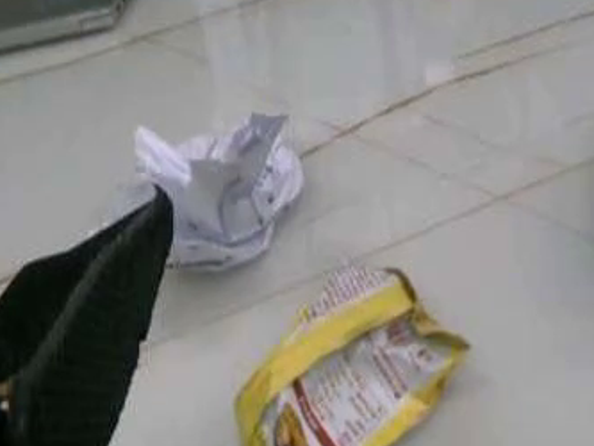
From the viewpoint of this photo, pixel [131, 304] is 10.4 centimeters away.
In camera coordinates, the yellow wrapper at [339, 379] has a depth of 25.1 centimeters.
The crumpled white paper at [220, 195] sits 31.3 centimeters from the camera.
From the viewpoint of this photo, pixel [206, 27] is 61.1 centimeters away.
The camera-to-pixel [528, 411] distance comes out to 24.3 centimeters.
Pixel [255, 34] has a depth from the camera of 57.2 centimeters.
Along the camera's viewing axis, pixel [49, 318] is 8.8 centimeters out.
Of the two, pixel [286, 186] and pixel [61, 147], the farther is pixel [61, 147].
